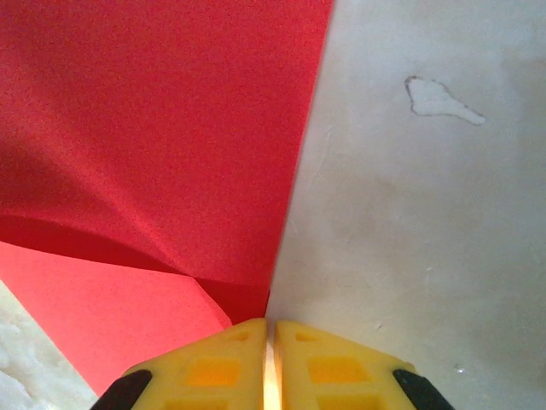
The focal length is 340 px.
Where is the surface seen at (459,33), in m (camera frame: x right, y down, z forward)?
(0.036, -0.034, 0.064)

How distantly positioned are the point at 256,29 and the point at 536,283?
0.263ft

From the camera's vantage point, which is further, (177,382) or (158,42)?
(158,42)

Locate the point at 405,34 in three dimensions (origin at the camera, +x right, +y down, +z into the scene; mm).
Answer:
(27, -35, 67)

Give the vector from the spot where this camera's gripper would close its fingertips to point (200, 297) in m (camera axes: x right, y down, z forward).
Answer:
(-0.021, -0.010, 0.002)

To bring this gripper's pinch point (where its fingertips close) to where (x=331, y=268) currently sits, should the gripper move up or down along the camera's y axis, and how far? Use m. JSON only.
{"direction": "up", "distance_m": 0.021}

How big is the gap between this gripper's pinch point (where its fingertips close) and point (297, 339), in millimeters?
18

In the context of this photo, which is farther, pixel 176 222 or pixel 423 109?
pixel 176 222

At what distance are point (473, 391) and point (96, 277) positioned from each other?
0.355 ft

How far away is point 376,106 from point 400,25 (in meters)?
0.02

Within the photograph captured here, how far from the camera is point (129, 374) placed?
63mm

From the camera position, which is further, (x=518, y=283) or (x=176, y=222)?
(x=176, y=222)

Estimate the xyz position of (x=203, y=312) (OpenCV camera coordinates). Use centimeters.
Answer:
(-2.0, 3.0, 9.6)

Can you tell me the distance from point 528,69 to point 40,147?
122 mm

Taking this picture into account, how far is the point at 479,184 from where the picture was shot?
6.8 centimetres

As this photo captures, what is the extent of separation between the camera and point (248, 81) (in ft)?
0.25

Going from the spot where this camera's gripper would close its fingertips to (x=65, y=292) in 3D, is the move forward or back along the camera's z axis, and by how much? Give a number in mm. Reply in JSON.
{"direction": "forward", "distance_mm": 19}

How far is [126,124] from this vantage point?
89mm

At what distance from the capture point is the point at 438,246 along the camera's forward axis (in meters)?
0.07

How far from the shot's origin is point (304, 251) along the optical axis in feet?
0.28

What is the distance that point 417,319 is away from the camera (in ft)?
0.26

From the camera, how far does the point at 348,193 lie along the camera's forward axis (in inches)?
3.05

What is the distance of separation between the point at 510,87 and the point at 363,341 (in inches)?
2.52

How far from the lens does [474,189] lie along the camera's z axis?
2.69 inches
